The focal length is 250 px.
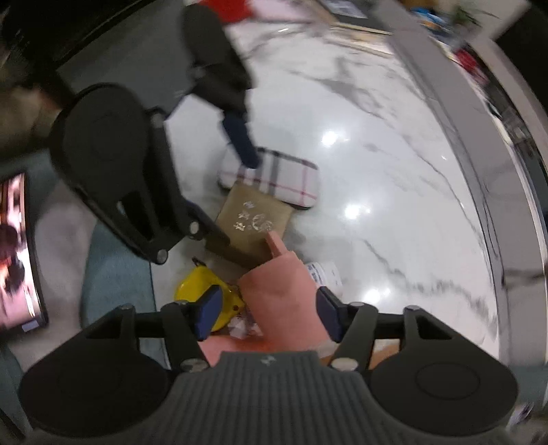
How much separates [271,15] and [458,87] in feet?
5.170

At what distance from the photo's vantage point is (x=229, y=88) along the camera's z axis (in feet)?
0.480

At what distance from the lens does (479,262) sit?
1.207 feet

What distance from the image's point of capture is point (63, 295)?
0.591 ft

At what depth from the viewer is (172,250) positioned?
0.230 metres

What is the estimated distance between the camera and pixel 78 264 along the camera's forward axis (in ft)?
0.638

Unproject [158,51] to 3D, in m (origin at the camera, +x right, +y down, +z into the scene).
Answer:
(-0.053, -0.084, 0.090)

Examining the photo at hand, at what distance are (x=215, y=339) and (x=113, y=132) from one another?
0.169 metres

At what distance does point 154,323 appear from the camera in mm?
81

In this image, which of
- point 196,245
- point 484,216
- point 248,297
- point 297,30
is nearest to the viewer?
point 248,297

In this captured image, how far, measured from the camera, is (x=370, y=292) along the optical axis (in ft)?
0.910

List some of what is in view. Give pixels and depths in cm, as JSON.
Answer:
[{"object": "gold gift box", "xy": [253, 219], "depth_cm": 21.3}, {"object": "pink spouted container", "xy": [277, 291], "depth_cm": 17.5}, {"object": "white labelled bottle", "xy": [325, 274], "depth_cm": 23.6}]

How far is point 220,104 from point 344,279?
0.708 feet

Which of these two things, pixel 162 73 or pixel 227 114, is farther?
pixel 227 114

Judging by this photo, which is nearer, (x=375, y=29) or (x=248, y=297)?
(x=248, y=297)

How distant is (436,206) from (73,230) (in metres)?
0.502

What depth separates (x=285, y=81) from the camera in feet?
1.118

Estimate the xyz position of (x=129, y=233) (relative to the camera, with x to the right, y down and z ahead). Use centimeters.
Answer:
(-6.2, 0.1, 10.1)
